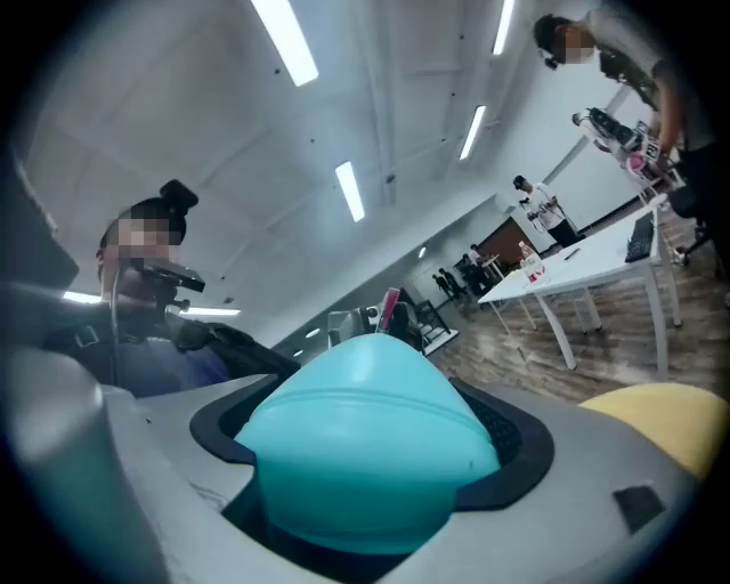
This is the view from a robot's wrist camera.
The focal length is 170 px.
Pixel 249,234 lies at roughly 117.7 in from the camera.
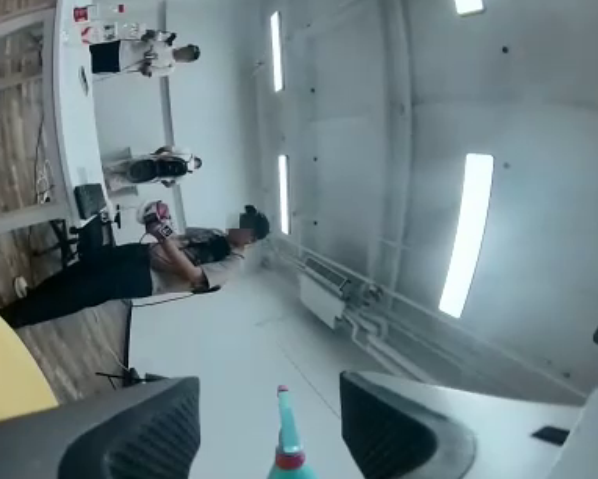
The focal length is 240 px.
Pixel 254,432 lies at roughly 80.0 in from the camera.
